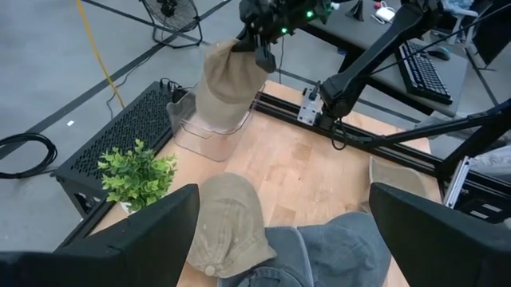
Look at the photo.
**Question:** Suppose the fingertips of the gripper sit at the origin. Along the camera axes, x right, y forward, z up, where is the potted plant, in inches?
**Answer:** (-7.9, 11.7, -1.0)

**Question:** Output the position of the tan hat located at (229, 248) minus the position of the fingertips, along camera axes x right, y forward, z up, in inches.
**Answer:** (-2.3, 13.3, -6.2)

